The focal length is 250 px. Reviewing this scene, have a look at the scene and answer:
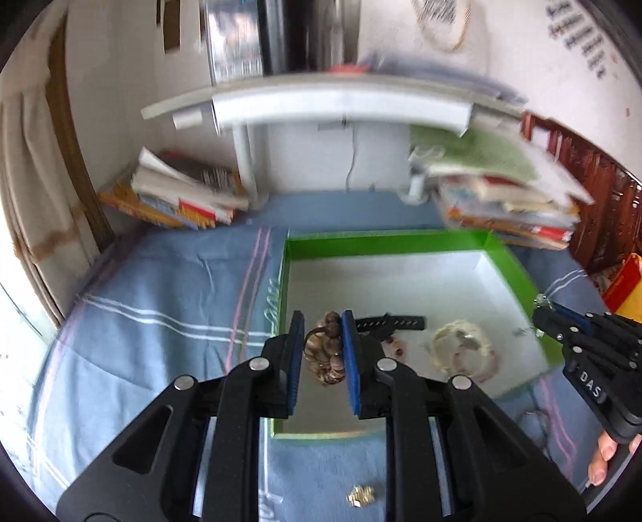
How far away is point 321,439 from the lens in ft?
0.401

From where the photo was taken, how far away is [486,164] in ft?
0.803

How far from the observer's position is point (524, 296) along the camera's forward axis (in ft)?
0.688

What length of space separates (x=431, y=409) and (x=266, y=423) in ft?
0.594

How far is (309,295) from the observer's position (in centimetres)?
29.6

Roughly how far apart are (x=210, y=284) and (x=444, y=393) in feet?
1.042

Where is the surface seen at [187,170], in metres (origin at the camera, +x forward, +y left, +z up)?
(0.403, 0.253, 0.160)

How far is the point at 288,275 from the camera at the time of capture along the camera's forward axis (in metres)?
0.271

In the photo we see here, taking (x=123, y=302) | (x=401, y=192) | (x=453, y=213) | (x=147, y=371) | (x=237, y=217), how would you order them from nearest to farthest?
(x=147, y=371)
(x=123, y=302)
(x=453, y=213)
(x=237, y=217)
(x=401, y=192)

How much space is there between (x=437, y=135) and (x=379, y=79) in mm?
186

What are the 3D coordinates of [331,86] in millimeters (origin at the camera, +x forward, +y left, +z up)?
(174, -9, 143)

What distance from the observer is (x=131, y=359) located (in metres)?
0.220

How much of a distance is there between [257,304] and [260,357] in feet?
0.726

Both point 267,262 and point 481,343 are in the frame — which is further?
point 267,262

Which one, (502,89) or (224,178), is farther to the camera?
(224,178)

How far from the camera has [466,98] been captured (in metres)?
0.173

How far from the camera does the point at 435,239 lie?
277 mm
